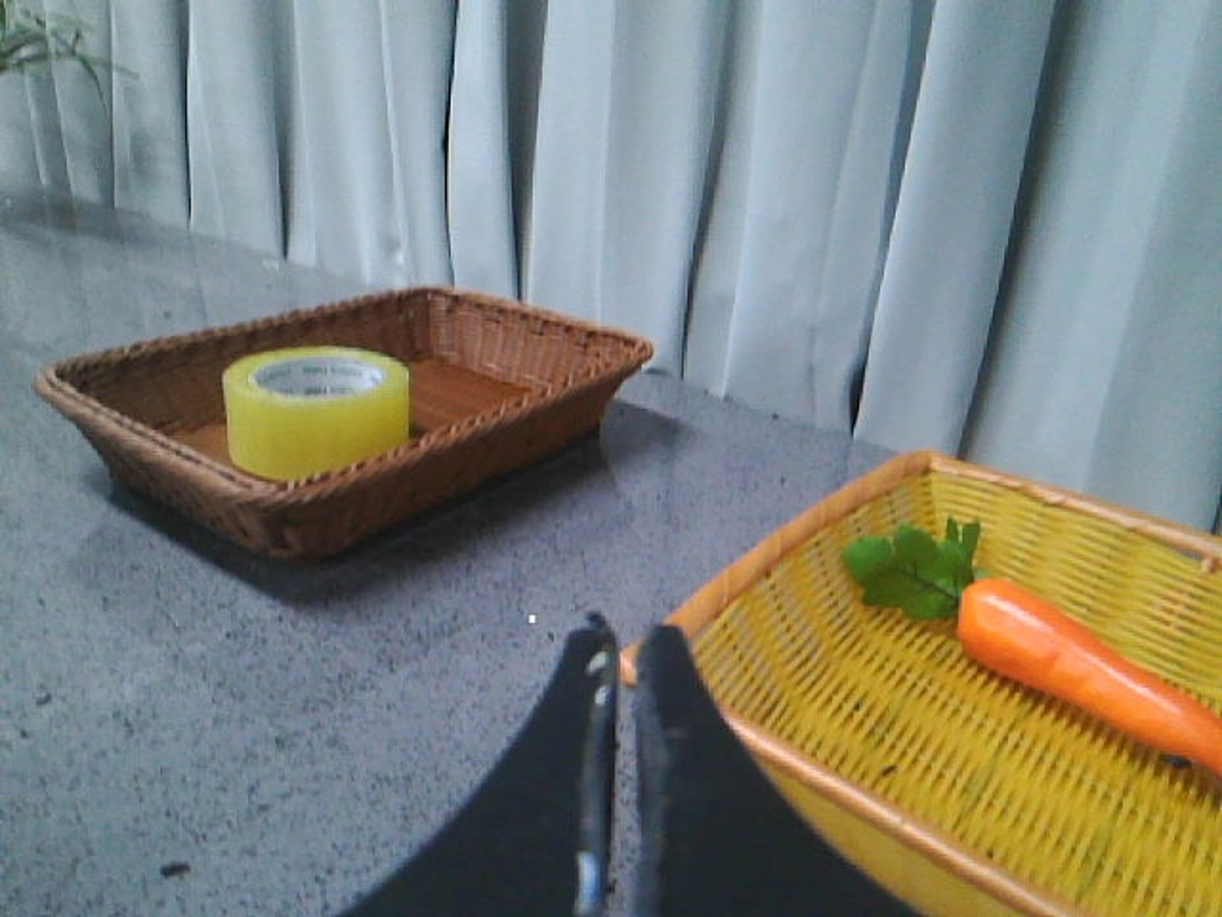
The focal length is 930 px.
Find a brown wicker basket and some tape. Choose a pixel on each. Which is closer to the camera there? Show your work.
Brown wicker basket: pixel (541, 363), depth ≈ 72.6 cm
Tape: pixel (308, 409), depth ≈ 54.0 cm
Comparison: 54.0 < 72.6
Closer: tape
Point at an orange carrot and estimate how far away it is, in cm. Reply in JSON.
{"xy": [1012, 629], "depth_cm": 42.5}
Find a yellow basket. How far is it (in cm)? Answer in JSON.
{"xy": [982, 797], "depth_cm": 37.2}
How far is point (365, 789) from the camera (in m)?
0.36
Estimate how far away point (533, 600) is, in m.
0.49
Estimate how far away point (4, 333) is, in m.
0.79
